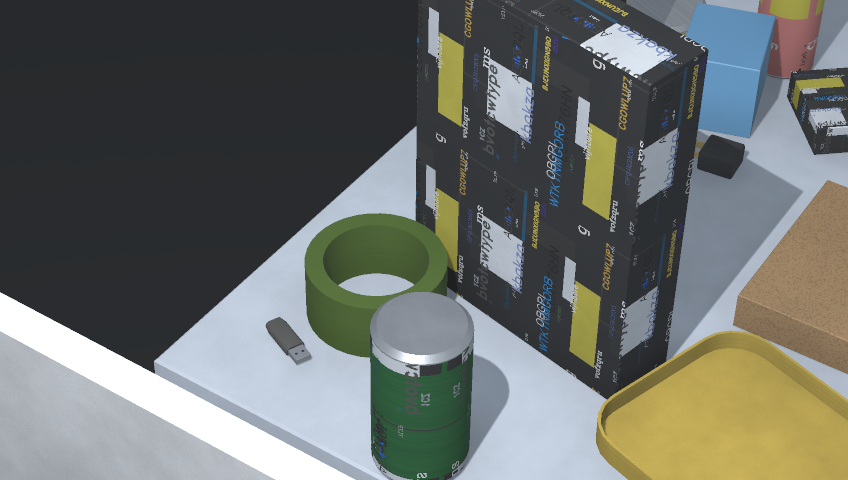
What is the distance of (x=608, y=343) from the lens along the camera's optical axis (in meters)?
1.280

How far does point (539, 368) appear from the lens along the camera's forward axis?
4.382 feet

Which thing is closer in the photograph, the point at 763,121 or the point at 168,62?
the point at 763,121

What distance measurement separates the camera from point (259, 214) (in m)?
2.469

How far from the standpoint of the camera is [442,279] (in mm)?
1334

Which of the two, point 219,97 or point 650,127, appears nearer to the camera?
point 650,127

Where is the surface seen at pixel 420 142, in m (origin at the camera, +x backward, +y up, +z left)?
(-1.335, 0.069, 0.002)

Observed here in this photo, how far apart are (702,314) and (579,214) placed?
0.619 ft

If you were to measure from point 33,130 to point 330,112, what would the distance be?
409 mm

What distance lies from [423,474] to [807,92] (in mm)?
513

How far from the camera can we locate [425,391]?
1.187 m

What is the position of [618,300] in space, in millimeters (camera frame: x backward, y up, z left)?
(-1249, -40, -129)

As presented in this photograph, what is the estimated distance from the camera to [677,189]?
121.9 centimetres

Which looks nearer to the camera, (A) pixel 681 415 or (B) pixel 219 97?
(A) pixel 681 415

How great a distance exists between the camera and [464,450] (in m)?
1.249

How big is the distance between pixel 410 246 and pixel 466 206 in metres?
0.069

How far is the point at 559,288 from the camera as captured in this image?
129.3 cm
